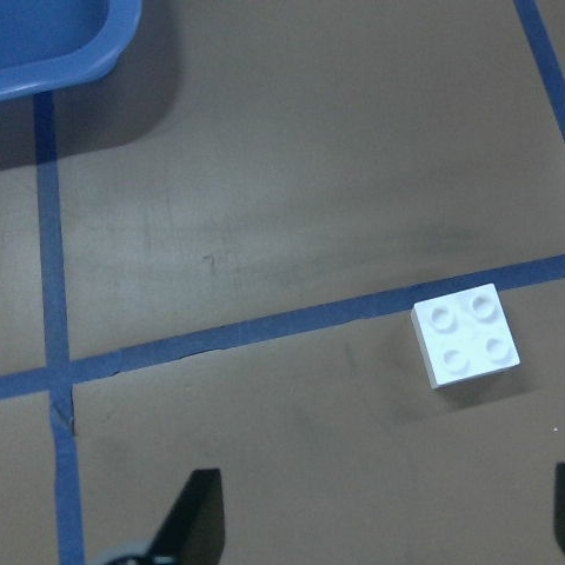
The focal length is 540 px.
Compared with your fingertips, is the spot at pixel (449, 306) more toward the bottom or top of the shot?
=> top
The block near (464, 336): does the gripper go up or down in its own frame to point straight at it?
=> up
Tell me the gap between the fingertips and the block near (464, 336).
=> approx 67 millimetres
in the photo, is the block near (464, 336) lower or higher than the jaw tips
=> higher
